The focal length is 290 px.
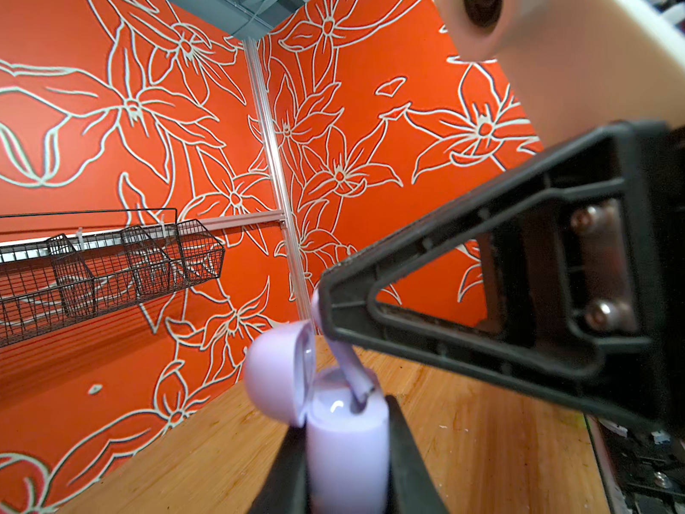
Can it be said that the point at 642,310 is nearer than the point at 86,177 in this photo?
Yes

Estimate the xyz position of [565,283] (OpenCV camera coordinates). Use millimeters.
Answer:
(56, 6, 71)

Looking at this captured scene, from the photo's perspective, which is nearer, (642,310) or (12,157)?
(642,310)

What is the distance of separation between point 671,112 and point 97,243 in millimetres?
720

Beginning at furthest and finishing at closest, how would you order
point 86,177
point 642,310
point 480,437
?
point 86,177 > point 480,437 > point 642,310

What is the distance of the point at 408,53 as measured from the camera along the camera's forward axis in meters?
0.712

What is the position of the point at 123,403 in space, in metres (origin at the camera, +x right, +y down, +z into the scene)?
(-0.434, 0.270, 0.582)

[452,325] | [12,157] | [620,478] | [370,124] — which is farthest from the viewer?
[370,124]

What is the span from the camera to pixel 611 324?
0.065 m

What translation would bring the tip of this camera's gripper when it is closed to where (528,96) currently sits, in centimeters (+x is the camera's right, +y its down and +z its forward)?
(6.9, -10.4, 0.9)

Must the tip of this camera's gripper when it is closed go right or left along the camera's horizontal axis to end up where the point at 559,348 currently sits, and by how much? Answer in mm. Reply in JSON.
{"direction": "right", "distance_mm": 56}

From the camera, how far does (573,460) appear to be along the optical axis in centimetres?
35.1

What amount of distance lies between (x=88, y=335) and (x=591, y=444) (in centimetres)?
81.2

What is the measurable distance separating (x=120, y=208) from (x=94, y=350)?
10.41 inches

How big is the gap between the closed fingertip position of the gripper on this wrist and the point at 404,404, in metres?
0.484

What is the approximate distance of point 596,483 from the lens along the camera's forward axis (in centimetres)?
32.0

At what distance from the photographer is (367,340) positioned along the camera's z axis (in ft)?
0.244

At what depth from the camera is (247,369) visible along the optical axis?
0.075 meters

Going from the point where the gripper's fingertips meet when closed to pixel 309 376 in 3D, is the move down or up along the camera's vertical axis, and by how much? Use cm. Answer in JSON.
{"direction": "up", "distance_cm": 1.8}

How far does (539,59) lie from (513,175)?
5.6cm

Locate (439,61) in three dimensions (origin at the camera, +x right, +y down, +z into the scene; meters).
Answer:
(0.235, -0.441, 0.679)

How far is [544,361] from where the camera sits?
69 mm

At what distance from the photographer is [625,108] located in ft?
0.263

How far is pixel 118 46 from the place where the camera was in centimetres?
62.2

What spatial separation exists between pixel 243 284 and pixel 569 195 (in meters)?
0.863

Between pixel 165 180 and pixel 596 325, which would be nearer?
pixel 596 325

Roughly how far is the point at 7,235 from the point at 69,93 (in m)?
0.272
